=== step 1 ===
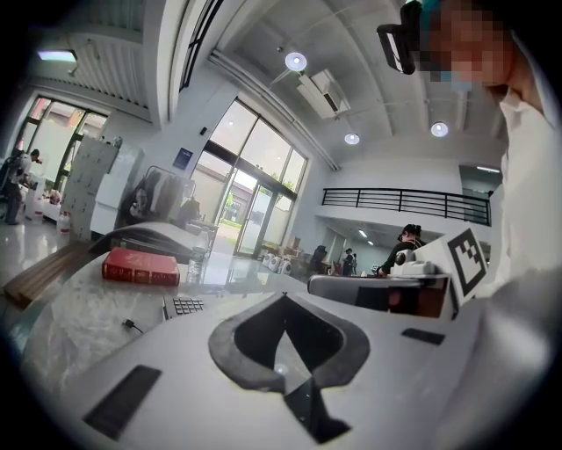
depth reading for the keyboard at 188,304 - 0.3m
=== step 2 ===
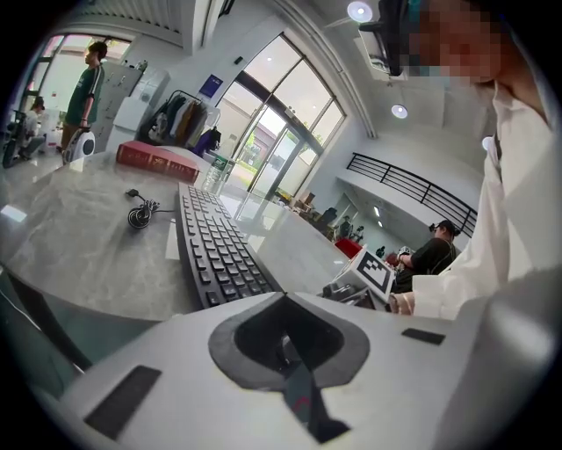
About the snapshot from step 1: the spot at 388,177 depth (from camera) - 4.0m
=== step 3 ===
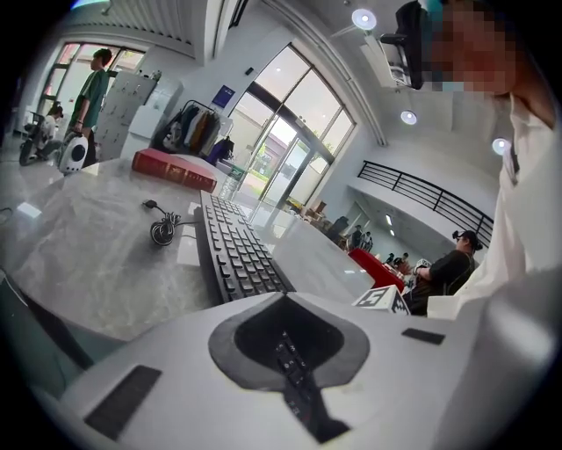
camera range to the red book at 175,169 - 0.3m
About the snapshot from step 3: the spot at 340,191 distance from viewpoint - 4.9m
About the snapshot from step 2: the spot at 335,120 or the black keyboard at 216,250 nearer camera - the black keyboard at 216,250
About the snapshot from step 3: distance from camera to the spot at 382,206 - 4.3m
